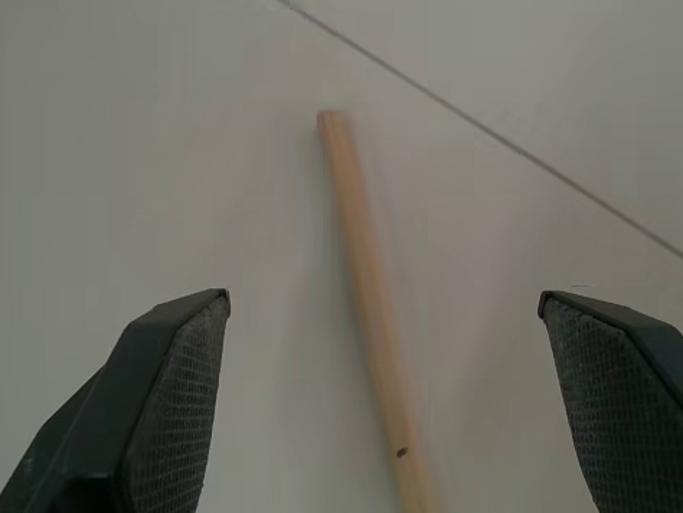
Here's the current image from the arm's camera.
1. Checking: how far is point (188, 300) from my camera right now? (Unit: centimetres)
About 9.4 centimetres.
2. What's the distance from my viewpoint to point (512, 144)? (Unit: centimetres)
Roughly 16.8 centimetres from the viewpoint.
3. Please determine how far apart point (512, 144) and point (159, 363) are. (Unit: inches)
About 5.1 inches, straight-line.
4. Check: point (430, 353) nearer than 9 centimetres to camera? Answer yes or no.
no
